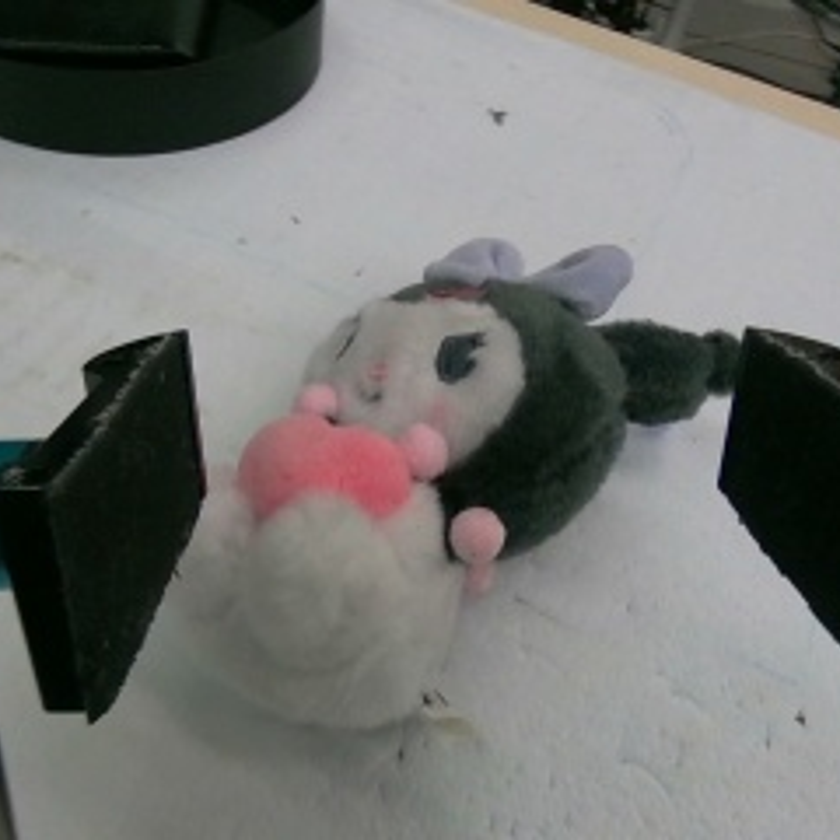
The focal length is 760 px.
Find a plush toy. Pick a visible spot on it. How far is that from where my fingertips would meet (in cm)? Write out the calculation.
Where the fingertips would meet: at (461, 463), depth ≈ 11.2 cm
Plush toy: at (435, 460), depth ≈ 13.6 cm
Ahead = object depth − fingertip depth = 13.6 − 11.2 = 2.4 cm
Right of the fingertips ≈ -0.3 cm
Down from the fingertips ≈ 0.1 cm
Straight-line distance = √(ahead² + right² + down²) = √(2.4² + (-0.3)² + 0.1²) = 2.4 cm
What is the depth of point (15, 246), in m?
0.22
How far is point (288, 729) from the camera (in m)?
0.15
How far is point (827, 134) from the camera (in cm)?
32.2
